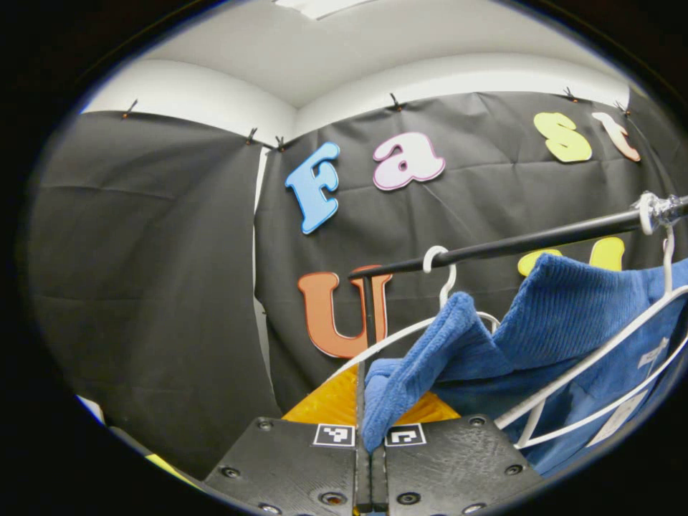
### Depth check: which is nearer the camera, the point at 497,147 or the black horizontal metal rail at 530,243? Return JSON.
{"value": "black horizontal metal rail at 530,243"}

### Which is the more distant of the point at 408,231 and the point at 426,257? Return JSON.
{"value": "point at 408,231"}

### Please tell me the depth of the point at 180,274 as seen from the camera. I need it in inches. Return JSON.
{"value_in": 22.9}

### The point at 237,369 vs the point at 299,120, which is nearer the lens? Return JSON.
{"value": "point at 237,369"}

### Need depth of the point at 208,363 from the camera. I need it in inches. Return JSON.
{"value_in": 21.9}

